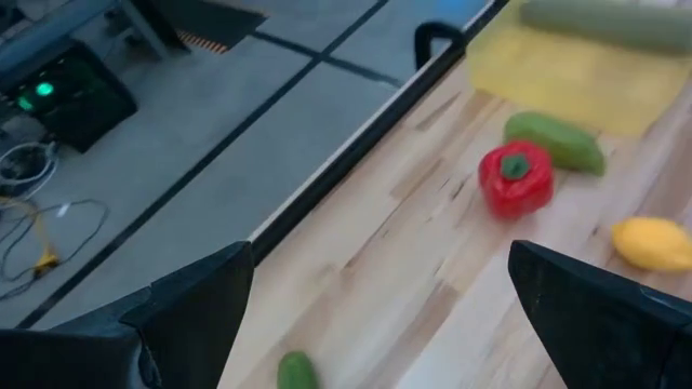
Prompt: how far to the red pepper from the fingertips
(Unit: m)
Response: 0.314 meters

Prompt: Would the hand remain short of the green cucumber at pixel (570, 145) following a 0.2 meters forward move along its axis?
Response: yes

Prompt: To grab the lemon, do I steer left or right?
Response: right

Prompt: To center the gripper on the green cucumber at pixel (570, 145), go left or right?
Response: right

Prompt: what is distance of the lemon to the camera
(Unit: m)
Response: 0.332 meters

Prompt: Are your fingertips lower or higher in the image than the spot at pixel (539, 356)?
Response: higher

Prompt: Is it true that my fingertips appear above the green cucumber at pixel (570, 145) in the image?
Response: no

